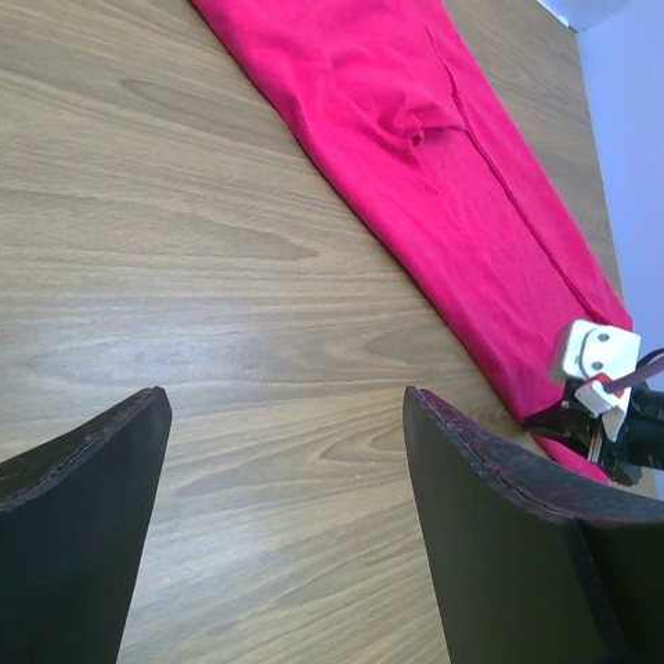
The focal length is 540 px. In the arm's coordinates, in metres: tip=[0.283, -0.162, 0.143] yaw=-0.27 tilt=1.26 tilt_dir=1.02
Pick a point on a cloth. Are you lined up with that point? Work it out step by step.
Cloth: pixel (375, 82)
Going straight down, the gripper lands at: (105, 435)
Gap right in the image ≈ 0.165 m
Gap up in the image ≈ 0.263 m
Image right, in the arm's axes = (cos(yaw), sin(yaw)) = (cos(-0.27), sin(-0.27)) = (0.964, -0.267)
Image up, in the arm's axes = (-sin(yaw), cos(yaw)) = (0.267, 0.964)
Move = gap right * image right + gap up * image up = 0.165 * (0.964, -0.267) + 0.263 * (0.267, 0.964) = (0.229, 0.209) m
Target = tip + move = (0.283, -0.162) + (0.229, 0.209) = (0.512, 0.047) m
Length of the move = sqrt(0.229^2 + 0.209^2) = 0.310 m
Lined up (within 0.02 m)? 0.310 >= 0.02, so no
